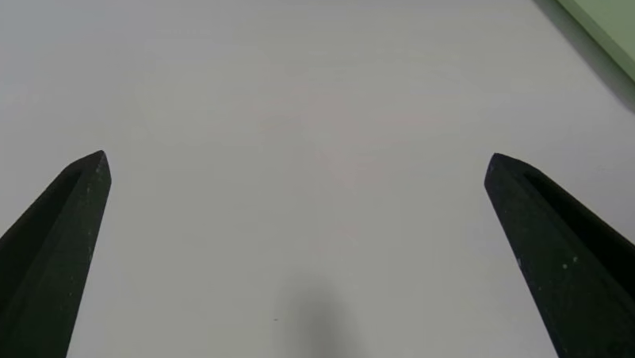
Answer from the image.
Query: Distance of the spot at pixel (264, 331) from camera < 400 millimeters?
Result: yep
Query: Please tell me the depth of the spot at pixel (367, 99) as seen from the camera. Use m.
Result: 0.293 meters
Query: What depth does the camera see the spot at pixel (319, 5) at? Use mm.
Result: 372 millimeters
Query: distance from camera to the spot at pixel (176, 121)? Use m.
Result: 0.282 meters
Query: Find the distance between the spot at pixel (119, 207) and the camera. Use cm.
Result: 23.8 centimeters
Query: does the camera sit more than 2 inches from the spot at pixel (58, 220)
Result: yep
